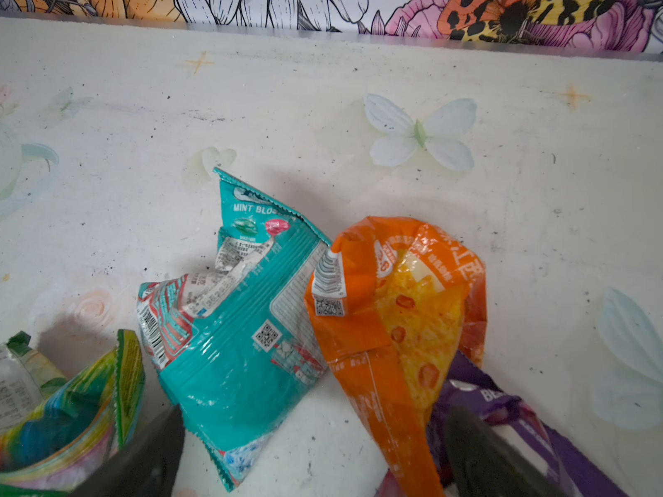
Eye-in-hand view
### Pushing it away from the image centre, which direction does the purple packet located at (470, 390) go: right or left?
Right

### Which half of the photo should I crop off to remove the teal packet located at (227, 332), right or left?
Left

### For someone standing opposite the camera and facing it, is the orange packet located at (395, 292) to their left or right of the teal packet located at (227, 332)?
Left

### If a printer prints this photo starting from its bottom edge, which of the orange packet located at (395, 292) or the purple packet located at (470, 390) gets printed first?
The purple packet

### Swinging the camera to the left, is the purple packet located at (470, 390) lost from view earlier or later than the middle of the current shot?
Earlier

